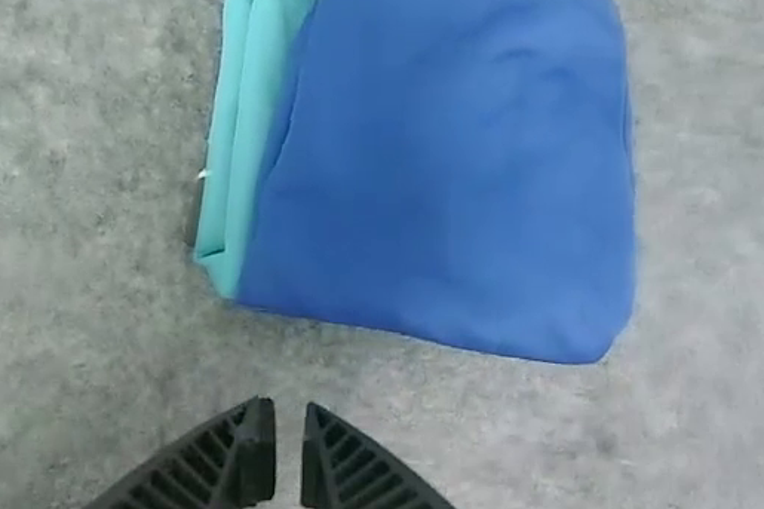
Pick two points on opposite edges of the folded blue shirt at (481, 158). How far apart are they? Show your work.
Physical span ≈ 16.6 cm
Opposite edges: (206, 158), (632, 158)
Span in the image = 632 − 206 = 426 px
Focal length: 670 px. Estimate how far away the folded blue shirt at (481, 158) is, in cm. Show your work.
Distance from the camera = focal length × physical span ÷ span in the image = 670 × 16.6 ÷ 426 = 26.1 cm
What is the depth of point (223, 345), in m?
0.273
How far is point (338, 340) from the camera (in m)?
0.290
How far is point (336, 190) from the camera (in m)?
0.247
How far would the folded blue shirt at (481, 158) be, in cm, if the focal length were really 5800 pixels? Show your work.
Distance from the camera = focal length × physical span ÷ span in the image = 5800 × 16.6 ÷ 426 = 226.0 cm
